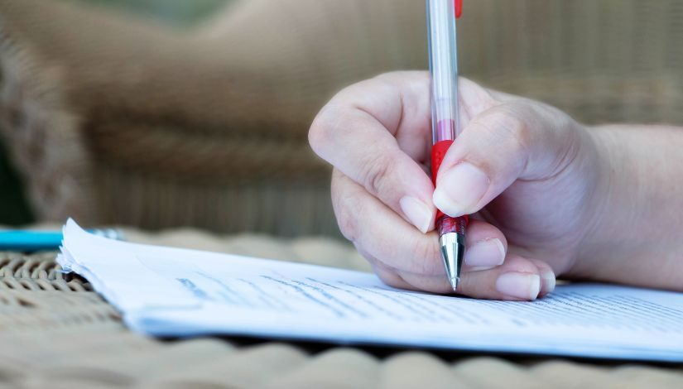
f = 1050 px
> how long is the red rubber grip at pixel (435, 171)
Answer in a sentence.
It's about 3.5 centimeters long.
